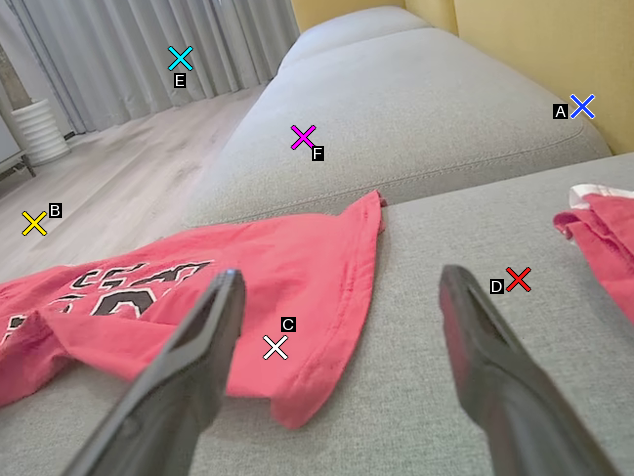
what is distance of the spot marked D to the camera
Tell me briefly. Roughly 26.9cm from the viewpoint.
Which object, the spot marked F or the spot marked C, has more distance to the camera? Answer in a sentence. The farther one is the spot marked F.
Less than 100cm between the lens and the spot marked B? no
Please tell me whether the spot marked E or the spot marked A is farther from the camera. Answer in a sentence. The spot marked E is the more distant one.
